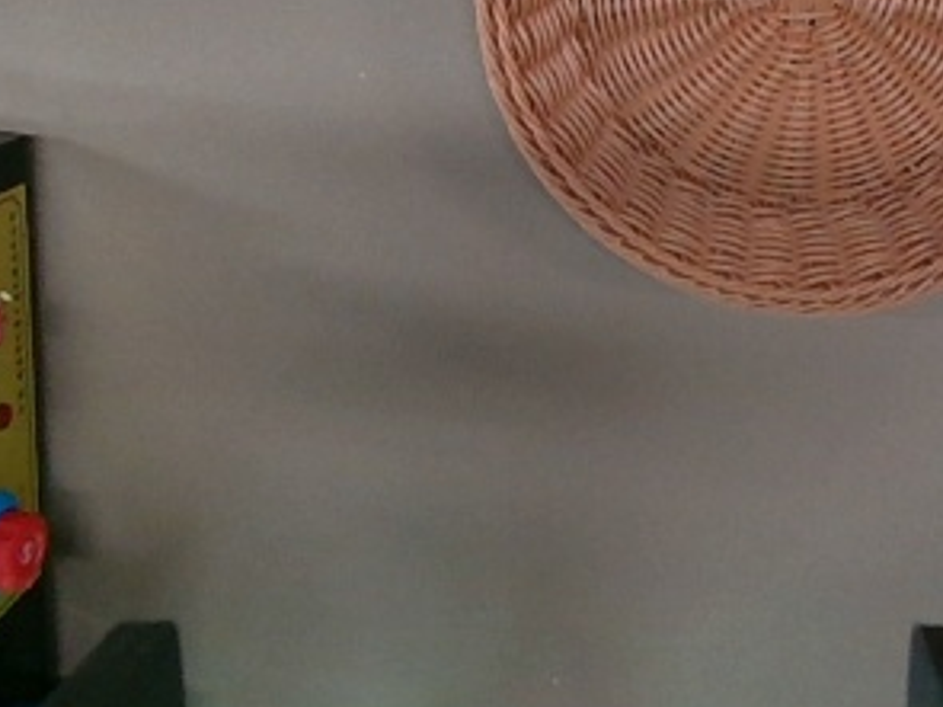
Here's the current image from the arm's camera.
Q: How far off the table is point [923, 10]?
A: 1.6 cm
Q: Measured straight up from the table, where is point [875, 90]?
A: 1.5 cm
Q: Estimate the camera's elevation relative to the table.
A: 59.6 cm
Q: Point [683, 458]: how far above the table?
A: 0.0 cm
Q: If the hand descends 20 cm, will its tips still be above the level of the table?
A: Yes
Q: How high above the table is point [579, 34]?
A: 1.7 cm
